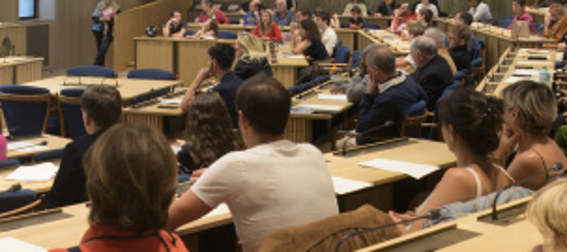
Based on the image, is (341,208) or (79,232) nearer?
(79,232)

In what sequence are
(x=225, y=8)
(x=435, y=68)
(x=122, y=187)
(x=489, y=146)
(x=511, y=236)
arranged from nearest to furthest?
(x=122, y=187)
(x=511, y=236)
(x=489, y=146)
(x=435, y=68)
(x=225, y=8)

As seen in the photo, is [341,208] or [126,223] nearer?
[126,223]

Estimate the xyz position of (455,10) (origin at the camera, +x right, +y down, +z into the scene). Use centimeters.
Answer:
(333, -225, 2096)

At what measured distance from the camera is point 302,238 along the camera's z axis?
336cm

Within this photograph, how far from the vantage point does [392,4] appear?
20.5 metres

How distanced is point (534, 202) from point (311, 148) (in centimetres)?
136

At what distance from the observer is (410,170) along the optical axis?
17.6ft

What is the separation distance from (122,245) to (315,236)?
2.46ft

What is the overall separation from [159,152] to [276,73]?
31.8ft

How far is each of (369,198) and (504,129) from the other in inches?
32.0

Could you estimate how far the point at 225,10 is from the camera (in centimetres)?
2182

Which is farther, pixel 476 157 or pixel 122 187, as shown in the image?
pixel 476 157

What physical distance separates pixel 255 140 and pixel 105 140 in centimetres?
145

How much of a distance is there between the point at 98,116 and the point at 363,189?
152 cm

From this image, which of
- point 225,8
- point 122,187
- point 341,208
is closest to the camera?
point 122,187

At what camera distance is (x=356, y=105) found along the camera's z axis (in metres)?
9.30

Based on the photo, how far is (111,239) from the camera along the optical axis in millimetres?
2866

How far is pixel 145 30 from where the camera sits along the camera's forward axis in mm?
20280

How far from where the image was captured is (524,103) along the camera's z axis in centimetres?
487

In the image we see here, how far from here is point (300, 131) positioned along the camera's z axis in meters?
8.63

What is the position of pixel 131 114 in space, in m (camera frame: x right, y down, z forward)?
(-1.31, -0.10, 9.16)

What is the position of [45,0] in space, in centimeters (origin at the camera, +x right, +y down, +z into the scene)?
(-440, -232, 1953)
